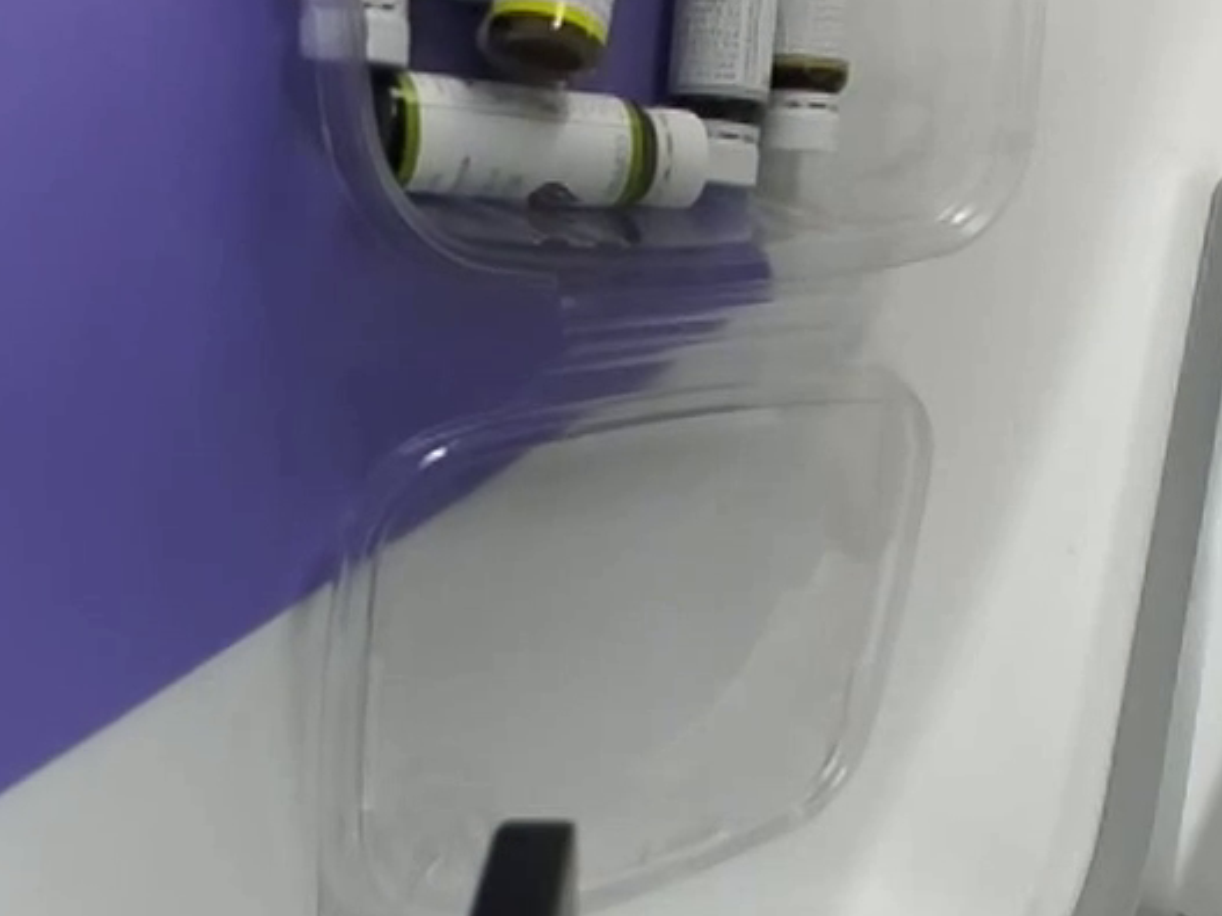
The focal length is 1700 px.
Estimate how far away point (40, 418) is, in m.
0.34
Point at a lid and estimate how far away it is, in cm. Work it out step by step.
Location: (627, 557)
Edge pixels: (620, 397), (625, 893)
Size in pixels = √((625 − 620)² + (893 − 397)²) = 496 px
Real size ≈ 13.3 cm
Distance = focal length × real size ÷ size in pixels = 1700 × 13.3 ÷ 496 = 45.6 cm
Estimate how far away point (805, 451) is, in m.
0.47
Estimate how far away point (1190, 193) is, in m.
0.54
